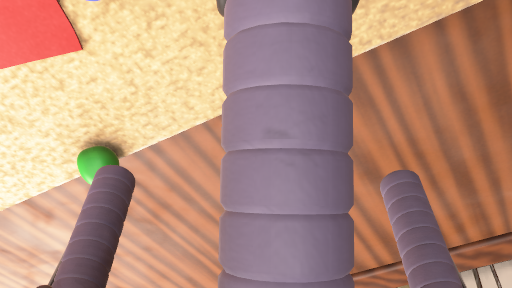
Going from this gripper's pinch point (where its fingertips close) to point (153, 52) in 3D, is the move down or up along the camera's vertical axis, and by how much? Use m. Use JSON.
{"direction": "up", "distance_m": 0.034}

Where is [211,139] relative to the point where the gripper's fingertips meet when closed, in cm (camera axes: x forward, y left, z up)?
(12.4, 2.8, -0.6)

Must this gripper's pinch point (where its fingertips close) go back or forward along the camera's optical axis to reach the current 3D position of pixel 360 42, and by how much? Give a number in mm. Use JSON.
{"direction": "forward", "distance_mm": 64}

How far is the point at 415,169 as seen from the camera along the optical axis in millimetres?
274

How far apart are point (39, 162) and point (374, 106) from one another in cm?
19.6

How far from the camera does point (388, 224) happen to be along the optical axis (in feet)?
1.032

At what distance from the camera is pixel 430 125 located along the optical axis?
0.248 metres

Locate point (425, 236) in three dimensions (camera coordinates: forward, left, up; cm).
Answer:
(12.6, -5.0, -2.7)

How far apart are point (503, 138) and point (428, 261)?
0.171 m

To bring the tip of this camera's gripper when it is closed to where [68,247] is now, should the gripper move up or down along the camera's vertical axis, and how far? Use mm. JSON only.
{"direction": "down", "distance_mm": 39}

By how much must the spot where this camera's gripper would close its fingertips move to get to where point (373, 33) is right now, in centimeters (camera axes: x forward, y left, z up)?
(6.1, -5.1, 4.1)

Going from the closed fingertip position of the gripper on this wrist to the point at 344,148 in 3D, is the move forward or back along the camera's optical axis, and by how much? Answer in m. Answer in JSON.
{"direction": "back", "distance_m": 0.089}

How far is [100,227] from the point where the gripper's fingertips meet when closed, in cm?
5.9

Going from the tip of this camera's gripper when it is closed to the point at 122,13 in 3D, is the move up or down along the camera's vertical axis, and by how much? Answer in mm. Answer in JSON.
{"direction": "up", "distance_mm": 48}

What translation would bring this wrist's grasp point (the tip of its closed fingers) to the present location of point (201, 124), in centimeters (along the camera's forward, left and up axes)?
(11.6, 3.3, 0.2)

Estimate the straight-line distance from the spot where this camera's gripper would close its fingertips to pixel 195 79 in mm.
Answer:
87

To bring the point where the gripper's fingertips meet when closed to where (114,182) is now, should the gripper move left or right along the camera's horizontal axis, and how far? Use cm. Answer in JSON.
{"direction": "left", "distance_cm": 4.8}

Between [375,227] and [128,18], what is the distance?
228 millimetres

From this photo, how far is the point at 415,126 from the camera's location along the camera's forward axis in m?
0.249

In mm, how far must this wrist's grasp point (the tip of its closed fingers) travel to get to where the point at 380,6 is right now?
89
